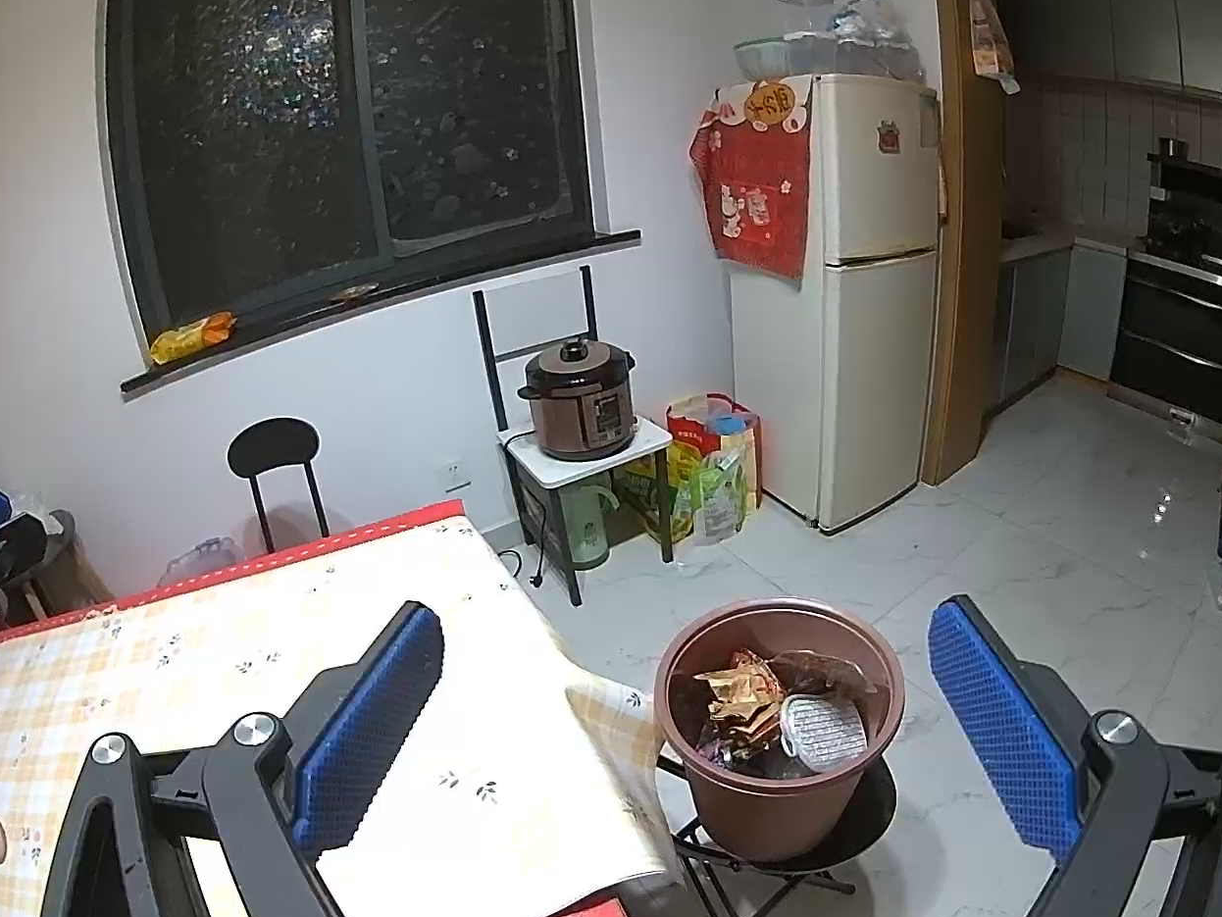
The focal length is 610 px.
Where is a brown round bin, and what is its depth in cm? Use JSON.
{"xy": [776, 742], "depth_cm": 54.5}
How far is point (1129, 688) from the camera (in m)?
1.156
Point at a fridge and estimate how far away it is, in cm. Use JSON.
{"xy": [868, 296], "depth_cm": 159.1}
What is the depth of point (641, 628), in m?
1.608
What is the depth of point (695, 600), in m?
1.696
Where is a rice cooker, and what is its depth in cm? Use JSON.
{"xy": [581, 399], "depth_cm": 147.4}
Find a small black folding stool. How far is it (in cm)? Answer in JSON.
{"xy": [865, 821], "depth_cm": 65.5}
